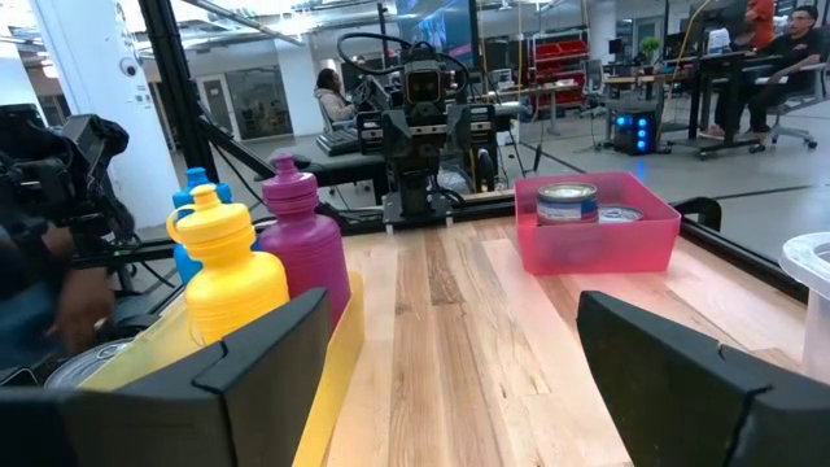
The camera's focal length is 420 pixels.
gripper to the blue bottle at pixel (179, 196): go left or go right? Left.
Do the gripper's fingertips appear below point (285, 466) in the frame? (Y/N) N.
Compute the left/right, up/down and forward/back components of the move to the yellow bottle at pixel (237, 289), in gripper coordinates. Left: 12.8 cm, down: 7.6 cm, forward: 15.0 cm.
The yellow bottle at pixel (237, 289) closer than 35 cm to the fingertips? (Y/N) Y.
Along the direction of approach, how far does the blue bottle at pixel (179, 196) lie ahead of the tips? About 26.4 cm.
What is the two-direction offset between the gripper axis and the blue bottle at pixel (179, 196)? Left: 22.0 cm, down: 4.3 cm.
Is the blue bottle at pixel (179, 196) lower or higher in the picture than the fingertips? Higher.
